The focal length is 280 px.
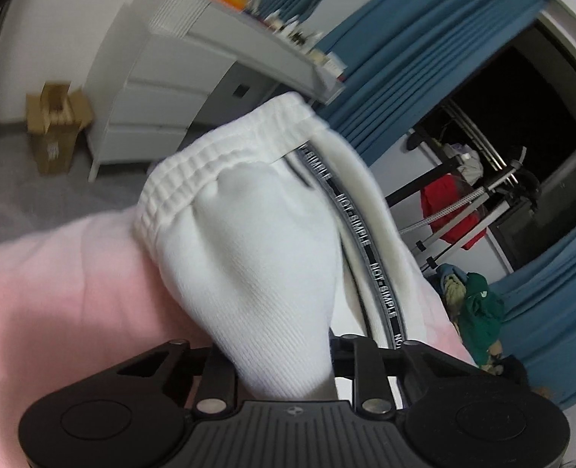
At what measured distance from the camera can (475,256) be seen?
62.57 inches

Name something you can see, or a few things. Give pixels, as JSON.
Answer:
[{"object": "lettered grey tape", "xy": [354, 221]}]

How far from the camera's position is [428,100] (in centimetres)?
150.0

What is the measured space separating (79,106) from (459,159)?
143.2 centimetres

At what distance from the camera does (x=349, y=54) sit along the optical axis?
1634 millimetres

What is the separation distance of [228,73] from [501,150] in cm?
192.5

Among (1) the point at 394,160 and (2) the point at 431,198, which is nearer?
(2) the point at 431,198

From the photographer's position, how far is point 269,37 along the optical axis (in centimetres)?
90.7

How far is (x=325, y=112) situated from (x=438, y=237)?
1.068 m

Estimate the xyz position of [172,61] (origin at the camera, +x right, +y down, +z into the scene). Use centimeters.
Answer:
(-37.4, -56.8, 75.9)

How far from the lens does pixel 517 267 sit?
4.905 ft

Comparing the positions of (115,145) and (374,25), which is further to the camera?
(374,25)

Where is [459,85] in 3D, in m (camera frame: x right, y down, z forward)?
(1.103, -1.002, 1.457)

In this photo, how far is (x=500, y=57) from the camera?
1378 mm

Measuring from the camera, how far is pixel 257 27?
2.712 ft

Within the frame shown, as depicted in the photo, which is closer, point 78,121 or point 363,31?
point 78,121

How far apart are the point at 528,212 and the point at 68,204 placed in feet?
8.450

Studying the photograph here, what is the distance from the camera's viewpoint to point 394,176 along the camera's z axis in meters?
1.770
